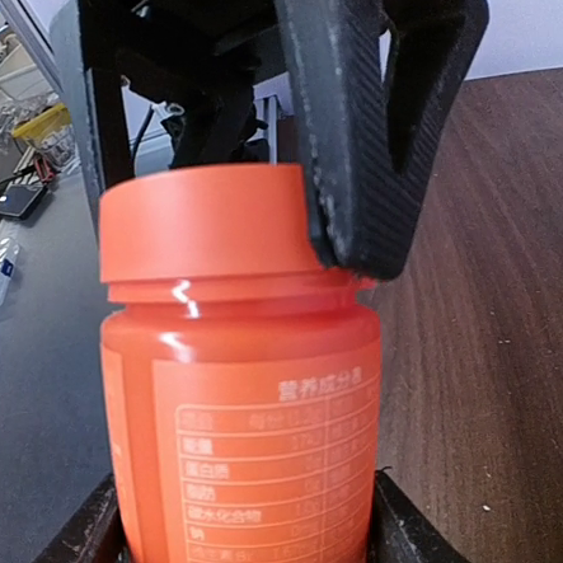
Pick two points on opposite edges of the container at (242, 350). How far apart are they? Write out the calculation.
Actual size ~ 4.6 cm
Edges: (103, 372), (379, 368)
Size in the image = sqrt((379 - 103)**2 + (372 - 368)**2) = 276 px
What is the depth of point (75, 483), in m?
0.356
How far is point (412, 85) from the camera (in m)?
0.072
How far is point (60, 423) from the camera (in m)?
0.404
